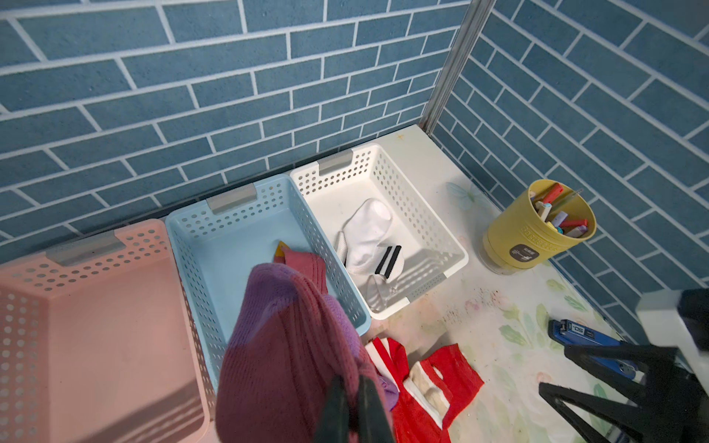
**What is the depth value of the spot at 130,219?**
~45.7 cm

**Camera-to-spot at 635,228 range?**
~45.8 cm

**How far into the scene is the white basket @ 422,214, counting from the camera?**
~48.0 cm

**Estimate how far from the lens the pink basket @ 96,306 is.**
~38.8 cm

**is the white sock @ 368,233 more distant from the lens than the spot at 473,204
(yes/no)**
no

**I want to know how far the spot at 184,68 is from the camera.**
~32.7 cm

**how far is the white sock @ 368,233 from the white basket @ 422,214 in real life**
~11.0 cm

